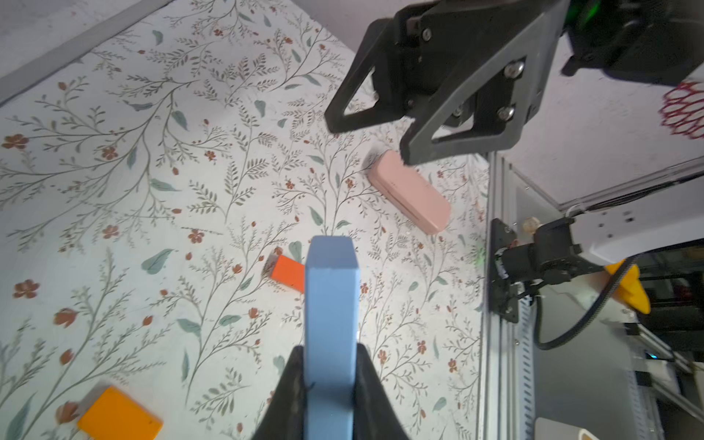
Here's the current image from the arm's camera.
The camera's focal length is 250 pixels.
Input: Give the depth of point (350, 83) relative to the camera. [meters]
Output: Around 0.164 meters.
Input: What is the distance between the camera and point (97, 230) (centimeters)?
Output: Around 26.1 centimeters.
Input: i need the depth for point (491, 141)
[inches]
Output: Around 5.5 inches.
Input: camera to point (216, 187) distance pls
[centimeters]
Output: Around 32.7 centimeters.
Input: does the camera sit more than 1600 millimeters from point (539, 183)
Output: No.
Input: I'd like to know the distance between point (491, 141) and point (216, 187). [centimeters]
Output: Around 30.6 centimeters.
